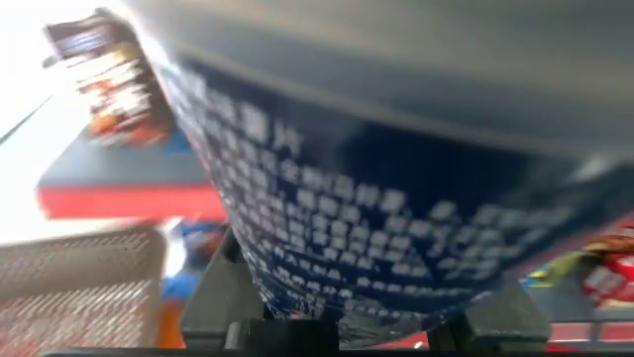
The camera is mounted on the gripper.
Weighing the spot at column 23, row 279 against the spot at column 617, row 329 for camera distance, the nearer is the spot at column 23, row 279.
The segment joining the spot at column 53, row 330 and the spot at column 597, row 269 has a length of 89.5 cm.
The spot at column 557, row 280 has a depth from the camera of 65.8 cm.
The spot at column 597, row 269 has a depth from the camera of 64.2 cm.
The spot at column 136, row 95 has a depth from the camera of 36.8 cm.
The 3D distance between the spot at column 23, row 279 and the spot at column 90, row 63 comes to 25.1 cm.
